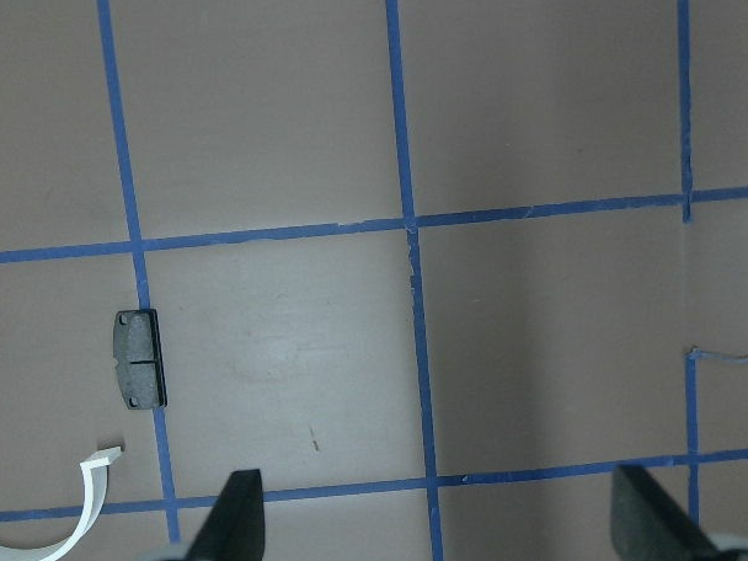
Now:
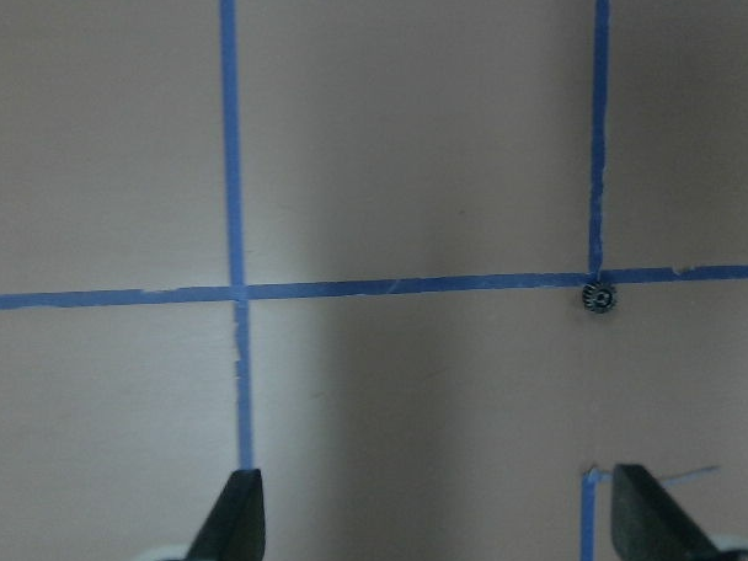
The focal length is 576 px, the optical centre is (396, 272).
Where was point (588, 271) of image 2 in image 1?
[682, 192]
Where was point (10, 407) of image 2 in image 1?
[240, 319]
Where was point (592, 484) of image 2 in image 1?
[693, 361]
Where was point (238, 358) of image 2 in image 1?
[412, 273]
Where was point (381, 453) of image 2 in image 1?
[523, 345]
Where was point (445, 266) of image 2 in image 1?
[569, 193]
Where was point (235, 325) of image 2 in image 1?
[409, 248]
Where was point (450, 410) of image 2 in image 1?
[576, 308]
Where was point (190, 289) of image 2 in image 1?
[374, 221]
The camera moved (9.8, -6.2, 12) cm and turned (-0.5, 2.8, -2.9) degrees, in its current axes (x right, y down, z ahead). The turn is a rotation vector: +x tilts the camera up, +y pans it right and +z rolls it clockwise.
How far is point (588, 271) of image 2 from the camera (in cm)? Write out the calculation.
Match in image 1: (682, 192)
Lens distortion: small
Corrected for the turn = (682, 192) rotated by (0.5, -2.8, 2.9) degrees = (652, 202)
Disparity in y = 202 - 271 = -69 px
Pixels from centre = 202 - 272 = -70 px
Depth = (focal length · move down - pixels from centre · move ahead) / disparity = (576 · (-6.2) - (-70) · 12) / (-69) = (-3571.2 - (-840)) / (-69) = -2731.2 / (-69) = 39.6 cm
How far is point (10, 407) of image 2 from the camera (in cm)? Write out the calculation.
Match in image 1: (240, 319)
Lens distortion: small
Corrected for the turn = (240, 319) rotated by (0.5, -2.8, 2.9) degrees = (207, 306)
Disparity in x = 207 - 10 = 197 px
Pixels from centre = 207 - 396 = -189 px
Depth = (focal length · move right - pixels from centre · move ahead) / disparity = (576 · 9.8 - (-189) · 12) / 197 = (5644.8 - (-2268)) / 197 = 7912.8 / 197 = 40.2 cm
